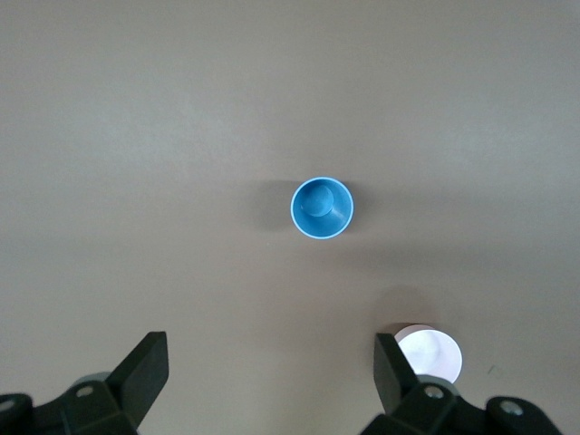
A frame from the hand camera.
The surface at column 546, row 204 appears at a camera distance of 57.4 cm.
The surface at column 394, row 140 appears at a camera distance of 55.7 cm.
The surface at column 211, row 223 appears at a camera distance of 57.9 cm.
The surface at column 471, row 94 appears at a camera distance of 54.5 cm.
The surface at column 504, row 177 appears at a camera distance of 56.6 cm.
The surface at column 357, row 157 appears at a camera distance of 56.2 cm.
